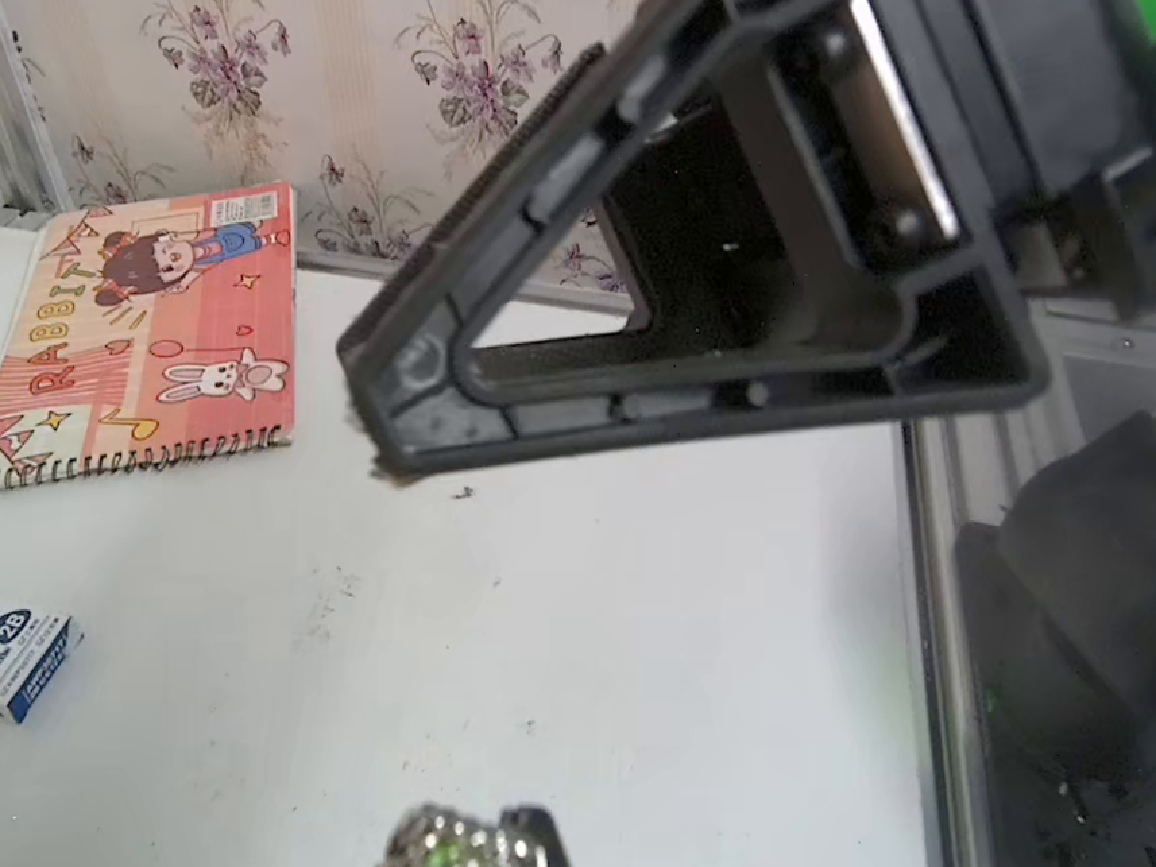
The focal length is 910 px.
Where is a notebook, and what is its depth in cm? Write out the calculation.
Position in the image: (143, 371)
Edges: (2, 355), (292, 316)
Span in pixels = sqrt((292 - 2)**2 + (355 - 316)**2) = 293 px
Real span ~ 19.1 cm
Depth = focal length * real span / span in pixels = 910 * 19.1 / 293 = 59.3 cm
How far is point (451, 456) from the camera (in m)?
0.109
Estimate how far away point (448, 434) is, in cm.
11.0
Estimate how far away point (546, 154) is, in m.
0.108
